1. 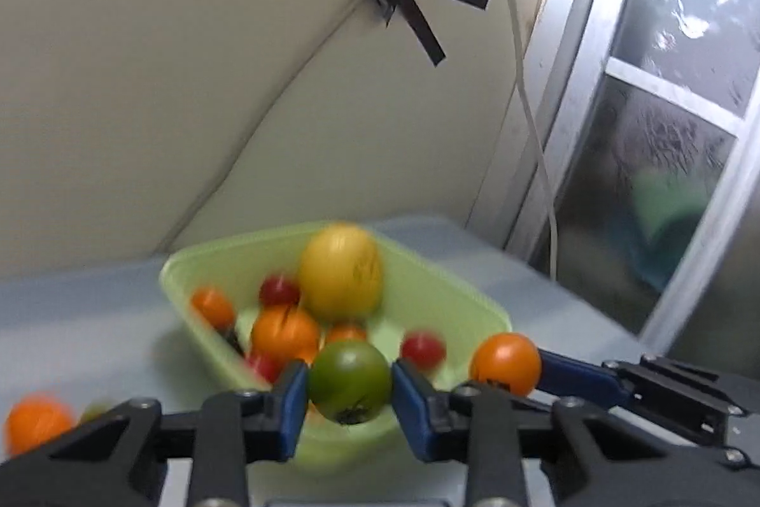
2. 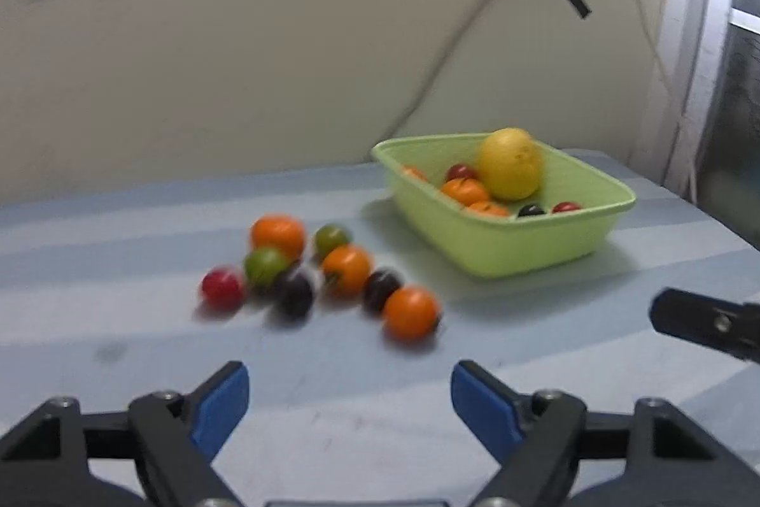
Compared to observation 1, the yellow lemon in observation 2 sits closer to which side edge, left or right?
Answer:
right
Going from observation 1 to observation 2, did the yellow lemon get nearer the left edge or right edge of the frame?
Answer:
right edge
